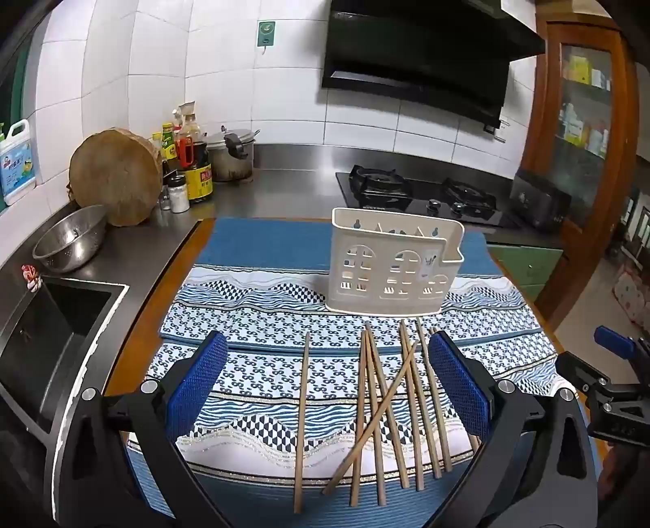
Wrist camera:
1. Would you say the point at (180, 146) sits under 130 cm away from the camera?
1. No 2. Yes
2
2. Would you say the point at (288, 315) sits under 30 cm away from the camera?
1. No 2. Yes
1
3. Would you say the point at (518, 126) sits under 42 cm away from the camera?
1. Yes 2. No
2
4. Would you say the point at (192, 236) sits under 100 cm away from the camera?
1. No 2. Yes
2
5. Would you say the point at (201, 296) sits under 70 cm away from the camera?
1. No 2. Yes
2
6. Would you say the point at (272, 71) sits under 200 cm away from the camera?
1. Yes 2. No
1
